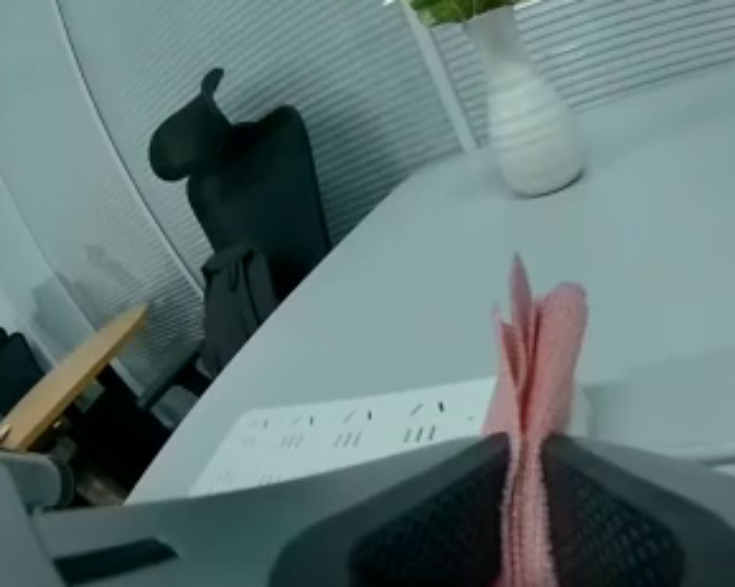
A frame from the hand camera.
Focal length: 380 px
I want the one farther from the camera, point (476, 316) or point (637, 512).
Point (476, 316).
How far is point (657, 181) from where the picture was taken?
0.272 m.
At what distance from the camera does point (273, 232) appear?
0.978 m.
what is the distance from camera to point (242, 181) minus the distance to point (616, 344)
0.819 m.
Distance of point (283, 263) from camera < 1.4 m? Yes or no?
Yes.
